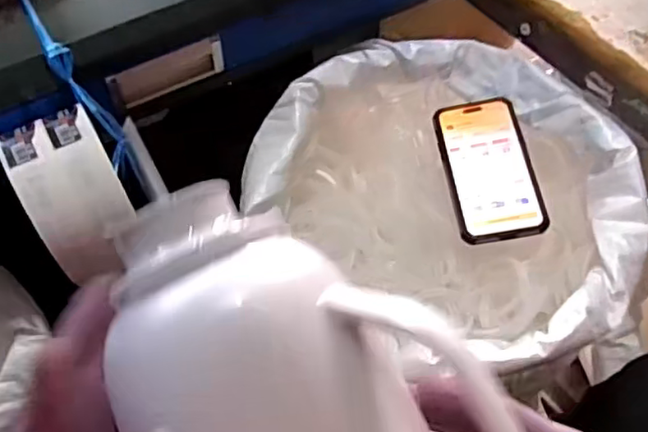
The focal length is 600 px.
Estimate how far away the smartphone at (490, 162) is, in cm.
61.2
